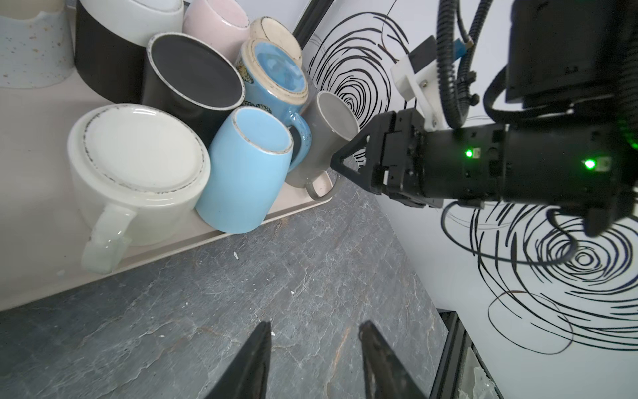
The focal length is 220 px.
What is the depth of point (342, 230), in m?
0.384
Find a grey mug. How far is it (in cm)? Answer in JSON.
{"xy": [331, 119], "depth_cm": 27.1}
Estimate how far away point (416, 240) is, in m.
0.523
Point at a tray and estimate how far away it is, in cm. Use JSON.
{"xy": [58, 108], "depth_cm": 20.3}
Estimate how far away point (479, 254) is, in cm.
44.3
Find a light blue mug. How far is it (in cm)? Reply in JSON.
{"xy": [251, 146], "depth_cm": 17.8}
